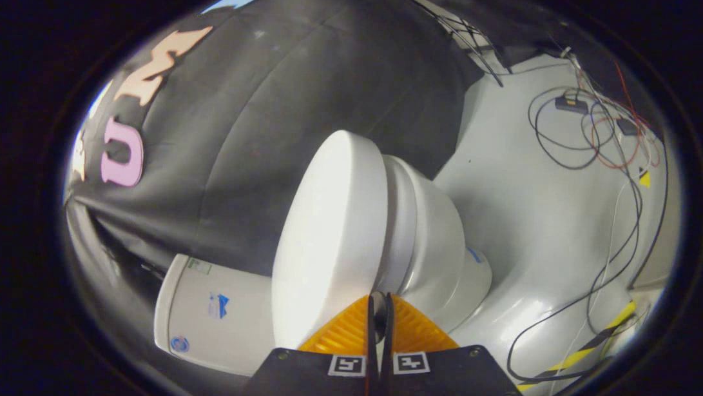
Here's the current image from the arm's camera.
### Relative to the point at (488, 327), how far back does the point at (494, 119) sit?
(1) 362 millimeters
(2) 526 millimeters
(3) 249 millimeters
3

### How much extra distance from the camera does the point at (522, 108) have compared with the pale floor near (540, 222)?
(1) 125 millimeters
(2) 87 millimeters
1

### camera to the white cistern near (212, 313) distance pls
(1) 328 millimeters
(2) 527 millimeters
1

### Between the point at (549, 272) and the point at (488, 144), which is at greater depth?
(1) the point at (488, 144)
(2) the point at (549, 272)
1

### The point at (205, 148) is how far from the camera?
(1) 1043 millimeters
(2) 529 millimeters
2

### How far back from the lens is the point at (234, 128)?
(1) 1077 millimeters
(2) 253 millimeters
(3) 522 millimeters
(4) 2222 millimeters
3

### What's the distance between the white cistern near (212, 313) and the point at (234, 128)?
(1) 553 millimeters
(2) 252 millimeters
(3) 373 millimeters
1

